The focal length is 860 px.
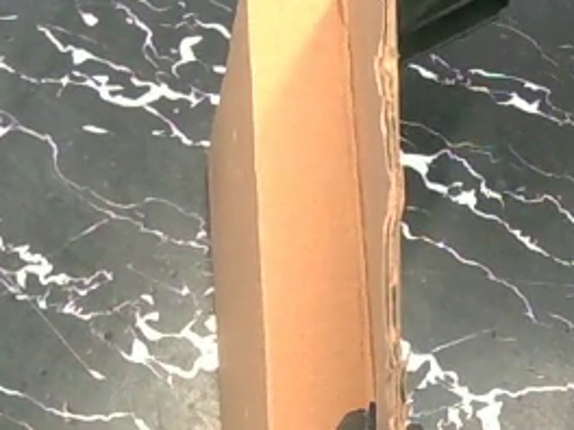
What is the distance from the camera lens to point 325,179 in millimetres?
260

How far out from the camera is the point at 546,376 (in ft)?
1.25

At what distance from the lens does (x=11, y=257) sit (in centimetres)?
38.4

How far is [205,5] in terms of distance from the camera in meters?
0.45

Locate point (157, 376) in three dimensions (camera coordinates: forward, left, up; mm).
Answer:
(367, 54, -69)

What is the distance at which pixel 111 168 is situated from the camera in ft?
1.33

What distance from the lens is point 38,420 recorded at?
355 millimetres

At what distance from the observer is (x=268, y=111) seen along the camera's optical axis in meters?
0.27

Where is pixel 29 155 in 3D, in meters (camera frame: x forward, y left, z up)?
(0.405, 0.114, 0.025)

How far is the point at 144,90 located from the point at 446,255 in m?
0.16

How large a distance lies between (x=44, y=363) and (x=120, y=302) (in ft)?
0.13

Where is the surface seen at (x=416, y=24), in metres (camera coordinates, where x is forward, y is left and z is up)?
(0.318, -0.048, 0.068)

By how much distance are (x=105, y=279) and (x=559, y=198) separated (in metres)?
0.22

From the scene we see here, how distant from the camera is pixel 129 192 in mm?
401

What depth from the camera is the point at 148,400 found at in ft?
1.19

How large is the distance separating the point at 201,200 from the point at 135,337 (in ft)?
0.23

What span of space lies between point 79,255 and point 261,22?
157mm

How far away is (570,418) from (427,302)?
8.5cm
